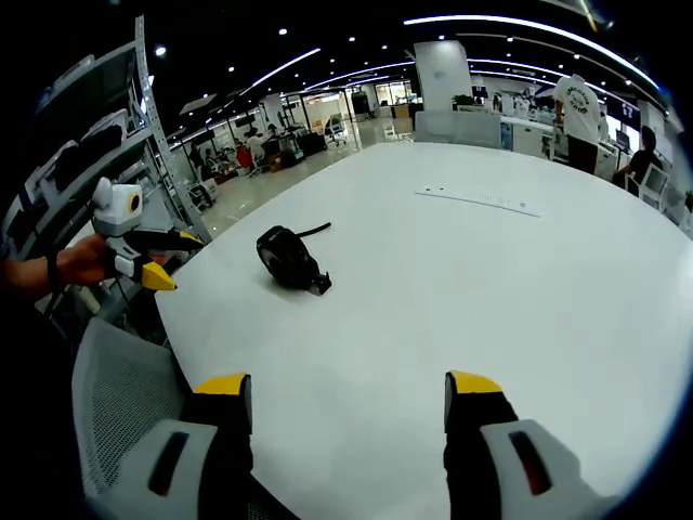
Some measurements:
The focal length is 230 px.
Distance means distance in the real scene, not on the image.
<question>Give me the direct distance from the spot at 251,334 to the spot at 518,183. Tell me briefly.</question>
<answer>About 0.699 m.</answer>
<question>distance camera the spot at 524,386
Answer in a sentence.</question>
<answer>The camera is 0.155 m from the spot at 524,386.</answer>
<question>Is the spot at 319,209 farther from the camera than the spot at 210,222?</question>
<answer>No</answer>
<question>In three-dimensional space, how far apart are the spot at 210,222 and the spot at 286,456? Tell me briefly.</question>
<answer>3.583 m or so.</answer>
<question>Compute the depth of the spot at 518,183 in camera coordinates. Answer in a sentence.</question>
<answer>That's 0.471 m.</answer>
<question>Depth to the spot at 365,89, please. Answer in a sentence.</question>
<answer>The spot at 365,89 sits about 4.743 m away.</answer>
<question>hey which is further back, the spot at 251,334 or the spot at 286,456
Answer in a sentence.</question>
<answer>The spot at 251,334 is farther.</answer>
